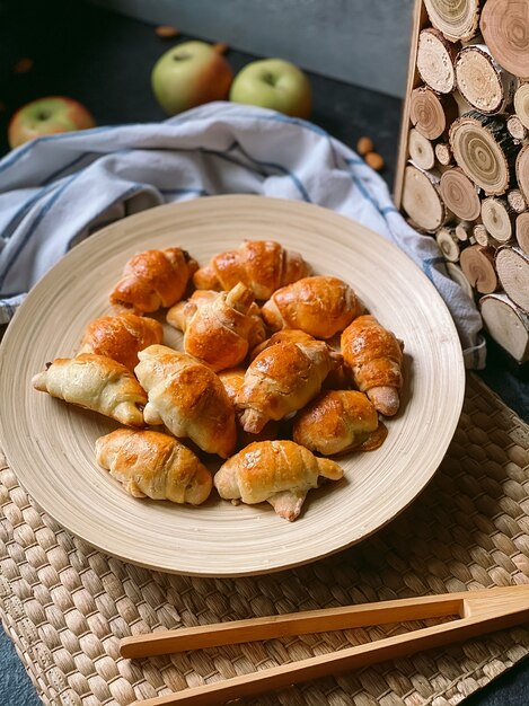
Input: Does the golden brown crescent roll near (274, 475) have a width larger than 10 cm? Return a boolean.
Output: False
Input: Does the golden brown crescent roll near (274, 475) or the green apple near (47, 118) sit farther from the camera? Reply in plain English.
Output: Comparing the golden brown crescent roll near (274, 475) with the green apple near (47, 118), the object at greater depth is the green apple.
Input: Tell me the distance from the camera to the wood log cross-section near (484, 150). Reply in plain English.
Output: The distance between the lens and the wood log cross-section near (484, 150) is 93.3 cm.
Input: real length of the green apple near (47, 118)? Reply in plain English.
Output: The physical length of the green apple near (47, 118) comes to roughly 7.3 cm.
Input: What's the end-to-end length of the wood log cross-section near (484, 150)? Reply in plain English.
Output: The real-world length of the wood log cross-section near (484, 150) comes to approximately 6.1 cm.
